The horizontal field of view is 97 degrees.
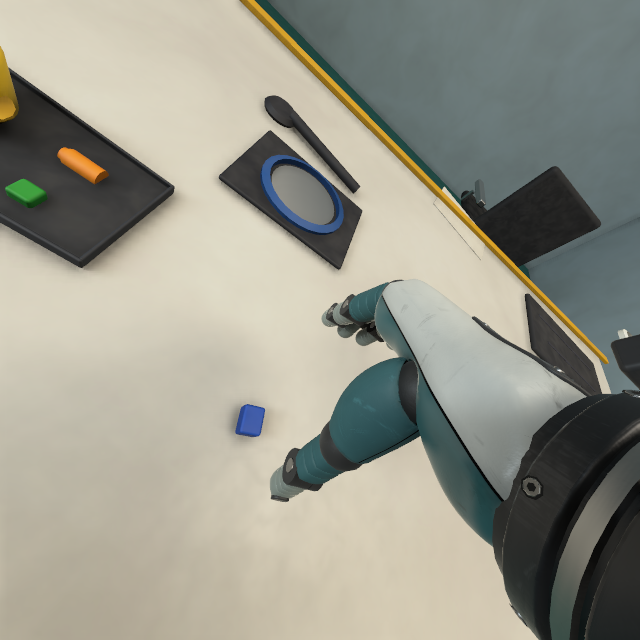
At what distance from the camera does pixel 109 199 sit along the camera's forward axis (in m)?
0.293

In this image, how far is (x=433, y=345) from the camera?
91 millimetres

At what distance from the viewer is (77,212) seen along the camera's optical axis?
0.889 ft

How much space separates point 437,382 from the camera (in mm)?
81

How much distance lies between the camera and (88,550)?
19.8cm

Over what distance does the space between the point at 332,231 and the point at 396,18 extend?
3.200 metres

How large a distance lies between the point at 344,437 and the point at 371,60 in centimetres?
362.1

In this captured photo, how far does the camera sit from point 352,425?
0.341ft

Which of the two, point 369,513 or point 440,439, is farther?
point 369,513

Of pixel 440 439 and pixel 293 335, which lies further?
pixel 293 335

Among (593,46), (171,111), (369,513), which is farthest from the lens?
(593,46)

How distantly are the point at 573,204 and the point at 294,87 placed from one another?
1600 millimetres

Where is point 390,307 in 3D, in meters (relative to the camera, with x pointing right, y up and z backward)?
(0.031, 0.005, -0.123)

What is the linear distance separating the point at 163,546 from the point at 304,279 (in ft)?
1.052

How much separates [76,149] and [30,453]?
29.3 cm

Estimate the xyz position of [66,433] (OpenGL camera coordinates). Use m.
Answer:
(-0.194, -0.087, -0.215)

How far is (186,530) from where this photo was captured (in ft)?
0.759

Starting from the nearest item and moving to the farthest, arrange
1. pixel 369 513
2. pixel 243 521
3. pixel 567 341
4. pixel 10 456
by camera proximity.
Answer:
1. pixel 10 456
2. pixel 243 521
3. pixel 369 513
4. pixel 567 341

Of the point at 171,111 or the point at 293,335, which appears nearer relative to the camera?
the point at 293,335

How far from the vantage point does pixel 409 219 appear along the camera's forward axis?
674 mm

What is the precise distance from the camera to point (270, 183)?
0.423m

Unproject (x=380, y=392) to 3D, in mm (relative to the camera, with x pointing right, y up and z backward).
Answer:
(21, -25, -96)

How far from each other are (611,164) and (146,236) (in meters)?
4.134
